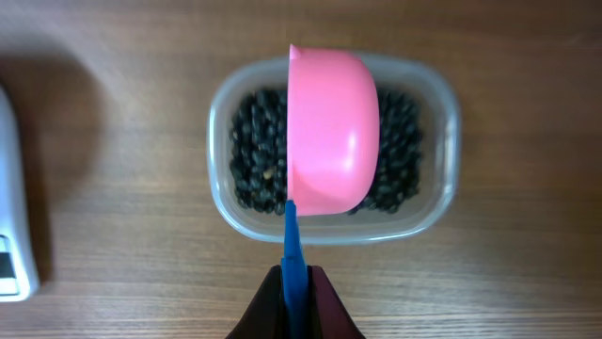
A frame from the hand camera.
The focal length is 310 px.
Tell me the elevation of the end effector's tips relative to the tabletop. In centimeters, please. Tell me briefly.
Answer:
The drop is 17.6 cm.
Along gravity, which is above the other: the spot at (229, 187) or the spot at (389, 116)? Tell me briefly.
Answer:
It's the spot at (229, 187).
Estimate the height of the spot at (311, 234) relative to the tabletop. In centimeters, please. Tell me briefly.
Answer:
Its height is 7.0 cm.
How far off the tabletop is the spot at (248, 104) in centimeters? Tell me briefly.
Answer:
It's 5.7 cm up.
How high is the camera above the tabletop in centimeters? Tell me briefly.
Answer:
The camera is at 26.6 cm.
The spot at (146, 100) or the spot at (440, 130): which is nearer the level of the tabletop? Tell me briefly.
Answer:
The spot at (146, 100) is lower.
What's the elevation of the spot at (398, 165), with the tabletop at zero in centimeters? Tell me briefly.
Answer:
Its height is 4.4 cm.
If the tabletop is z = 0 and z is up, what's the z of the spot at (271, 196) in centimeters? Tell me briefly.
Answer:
Its height is 5.3 cm.
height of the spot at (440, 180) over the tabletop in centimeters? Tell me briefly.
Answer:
It's 6.8 cm up.
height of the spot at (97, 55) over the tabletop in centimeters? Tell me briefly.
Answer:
It's 0.0 cm up.
